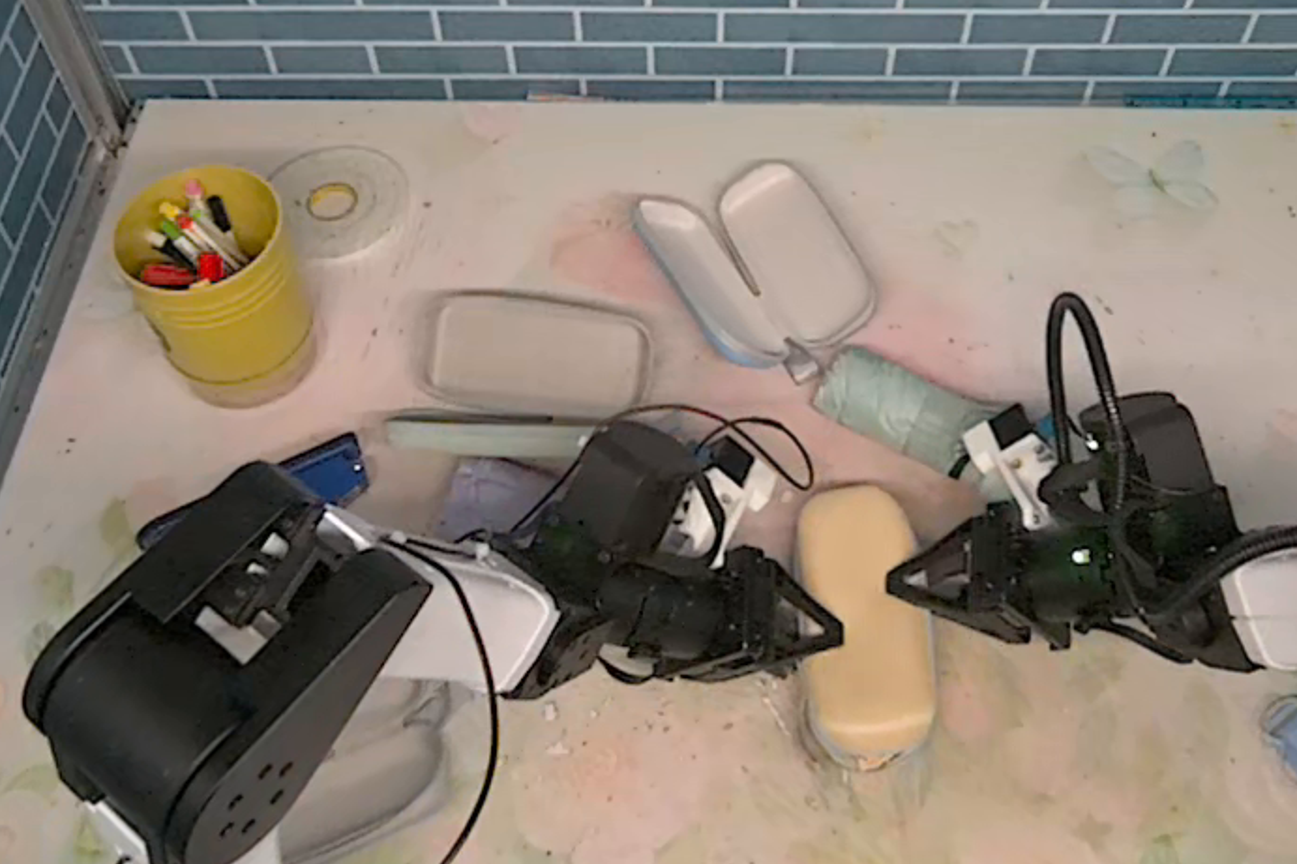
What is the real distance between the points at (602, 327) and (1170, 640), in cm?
47.6
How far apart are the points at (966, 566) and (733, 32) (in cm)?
53.8
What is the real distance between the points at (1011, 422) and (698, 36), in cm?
47.6
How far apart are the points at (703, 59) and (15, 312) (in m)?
0.614
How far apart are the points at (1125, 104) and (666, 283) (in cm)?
49.2
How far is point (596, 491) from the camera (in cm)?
76.6
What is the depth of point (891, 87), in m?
1.262
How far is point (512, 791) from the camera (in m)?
0.860
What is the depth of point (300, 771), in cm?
50.9
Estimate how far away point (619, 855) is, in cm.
83.7
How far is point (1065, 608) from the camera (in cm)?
82.5
